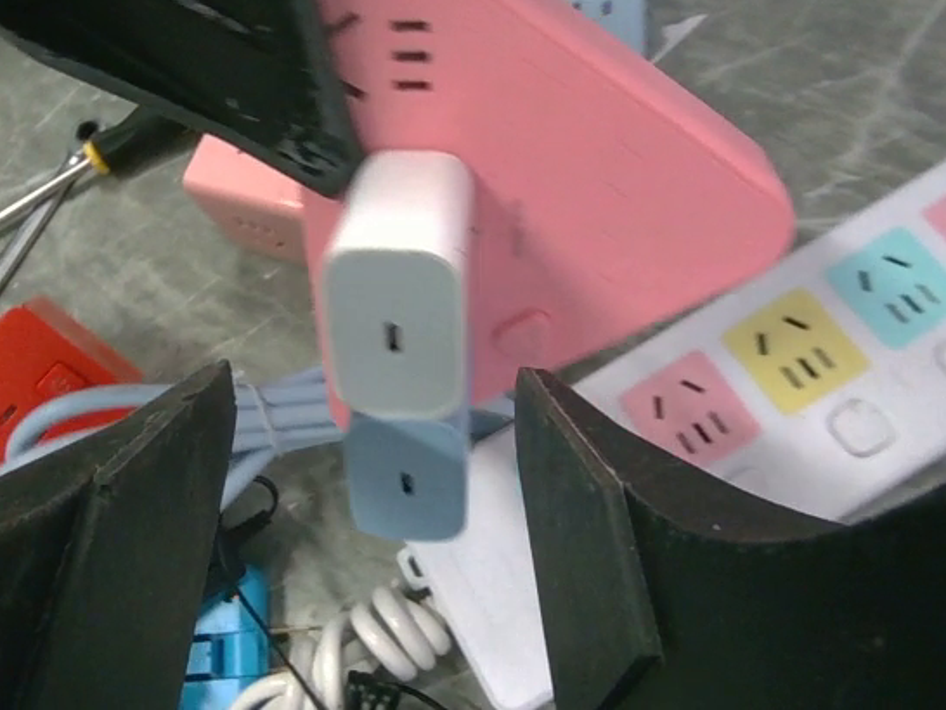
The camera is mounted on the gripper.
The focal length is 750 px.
Assuming grippers parked at each side edge of the image and the closer one picks things up, will the right gripper pick up the white power strip @ [822, 381]?
1: yes
2: no
Answer:
1
Would the white power strip @ [822, 381] be in the half of this photo touching the neighbouring image if the neighbour went on the left?
1: no
2: yes
Answer:
1
